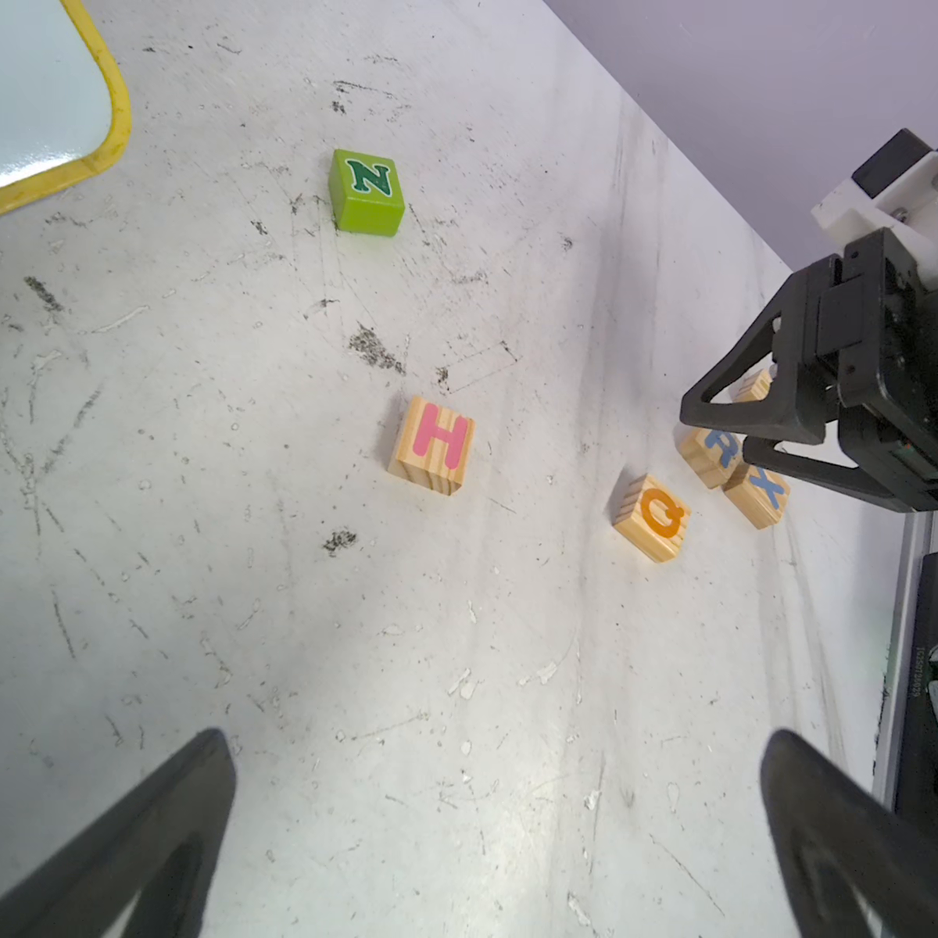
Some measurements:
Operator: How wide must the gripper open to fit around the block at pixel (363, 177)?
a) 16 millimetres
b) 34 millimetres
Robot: b) 34 millimetres
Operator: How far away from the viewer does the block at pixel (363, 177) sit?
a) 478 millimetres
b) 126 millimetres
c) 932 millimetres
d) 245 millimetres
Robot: d) 245 millimetres
